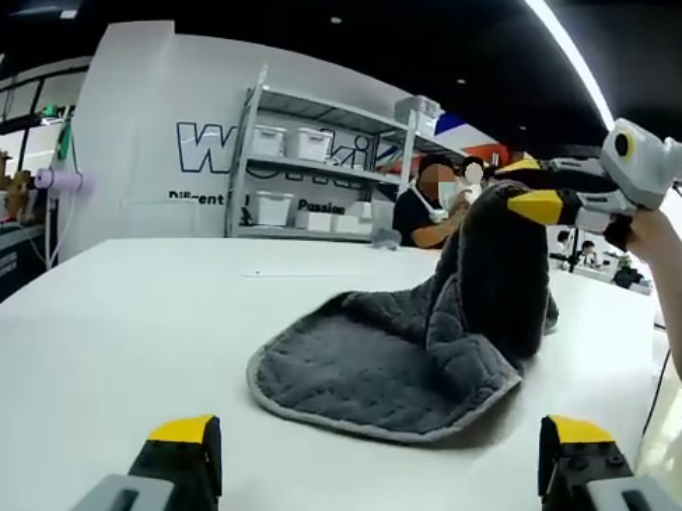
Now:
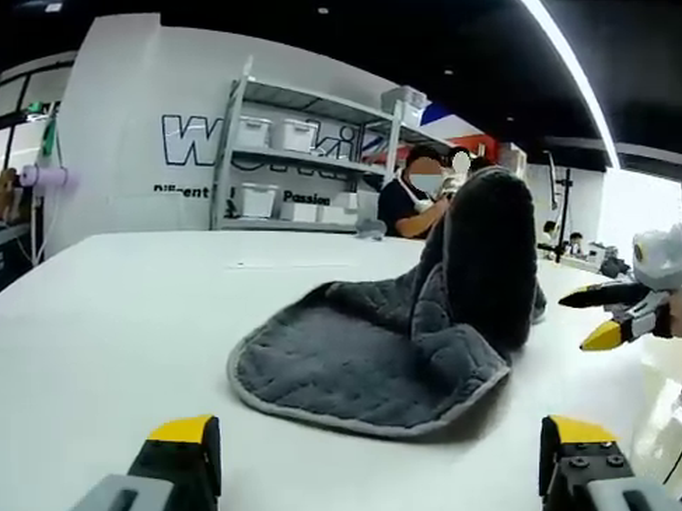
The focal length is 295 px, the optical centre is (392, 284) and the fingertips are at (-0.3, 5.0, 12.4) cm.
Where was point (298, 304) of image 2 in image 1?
[316, 313]
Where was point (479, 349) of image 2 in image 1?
[491, 358]
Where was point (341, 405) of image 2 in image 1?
[357, 411]
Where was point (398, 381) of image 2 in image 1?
[413, 389]
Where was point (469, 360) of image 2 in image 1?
[482, 369]
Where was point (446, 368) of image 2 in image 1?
[459, 377]
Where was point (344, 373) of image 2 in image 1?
[361, 381]
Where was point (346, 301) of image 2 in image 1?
[362, 311]
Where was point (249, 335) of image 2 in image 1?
[269, 342]
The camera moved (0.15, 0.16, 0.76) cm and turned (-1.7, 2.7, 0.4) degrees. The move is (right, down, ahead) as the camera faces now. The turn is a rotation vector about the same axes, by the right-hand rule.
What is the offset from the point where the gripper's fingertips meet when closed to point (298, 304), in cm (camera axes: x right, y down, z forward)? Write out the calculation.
In image 1: (316, 313)
Lens distortion: small
Corrected for the turn = (316, 313) rotated by (1.7, -2.7, -0.4) degrees = (301, 305)
Parallax in x = 301 - 298 = 3 px, too small to triangulate
Depth ≈ 29.9 cm
Right of the camera ≈ -9.8 cm
Down from the camera ≈ 2.1 cm
From the fingertips = (right, down, depth) - fingertips = (-9.8, 2.1, 29.9) - (-0.3, 5.0, 12.4) = (-9.5, -2.9, 17.5) cm
Is that point where the fingertips would close? no
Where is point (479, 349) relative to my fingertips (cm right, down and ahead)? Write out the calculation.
In image 1: (491, 358)
Lens distortion: small
Corrected for the turn = (491, 358) rotated by (1.7, -2.7, -0.4) degrees = (476, 347)
Parallax in x = 476 - 479 = -3 px, too small to triangulate
Depth ≈ 19.9 cm
Right of the camera ≈ 6.2 cm
Down from the camera ≈ 4.6 cm
From the fingertips = (right, down, depth) - fingertips = (6.2, 4.6, 19.9) - (-0.3, 5.0, 12.4) = (6.5, -0.4, 7.5) cm
Is that point where the fingertips would close? no
